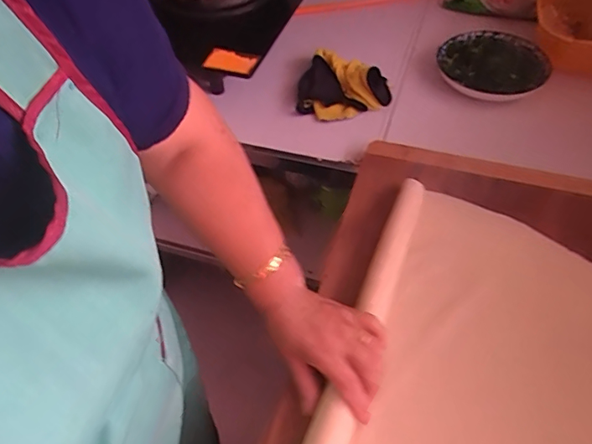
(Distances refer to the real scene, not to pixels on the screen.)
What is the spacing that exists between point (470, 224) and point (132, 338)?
45.3 cm

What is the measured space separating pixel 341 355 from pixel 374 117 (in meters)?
0.440

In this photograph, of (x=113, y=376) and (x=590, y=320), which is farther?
(x=590, y=320)

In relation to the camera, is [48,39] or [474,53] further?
[474,53]

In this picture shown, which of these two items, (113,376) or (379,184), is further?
(379,184)

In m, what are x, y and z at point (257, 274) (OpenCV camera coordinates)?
(-0.038, 0.051, 0.458)

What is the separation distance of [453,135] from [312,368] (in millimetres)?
593

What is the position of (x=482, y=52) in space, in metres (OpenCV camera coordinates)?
(0.303, -0.276, 0.773)

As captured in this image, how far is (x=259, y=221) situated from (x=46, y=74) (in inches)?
10.76

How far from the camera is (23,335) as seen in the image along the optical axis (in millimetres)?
189

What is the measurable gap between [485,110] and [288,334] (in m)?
0.537

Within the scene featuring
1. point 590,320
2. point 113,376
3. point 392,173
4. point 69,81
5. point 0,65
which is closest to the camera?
point 0,65

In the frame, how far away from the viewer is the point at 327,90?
79.7 centimetres

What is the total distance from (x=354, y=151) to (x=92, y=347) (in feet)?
1.836

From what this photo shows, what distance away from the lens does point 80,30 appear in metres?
0.217

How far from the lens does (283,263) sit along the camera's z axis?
0.465 meters

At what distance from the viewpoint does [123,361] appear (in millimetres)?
234

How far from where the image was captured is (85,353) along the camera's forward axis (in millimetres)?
213

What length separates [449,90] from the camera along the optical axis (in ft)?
2.645

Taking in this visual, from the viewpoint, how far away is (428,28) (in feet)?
3.356

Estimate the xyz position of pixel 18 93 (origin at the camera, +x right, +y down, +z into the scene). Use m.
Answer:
(-0.108, -0.050, 0.185)

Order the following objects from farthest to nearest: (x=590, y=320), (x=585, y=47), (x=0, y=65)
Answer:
(x=585, y=47), (x=590, y=320), (x=0, y=65)

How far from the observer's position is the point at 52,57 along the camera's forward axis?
19.1 cm
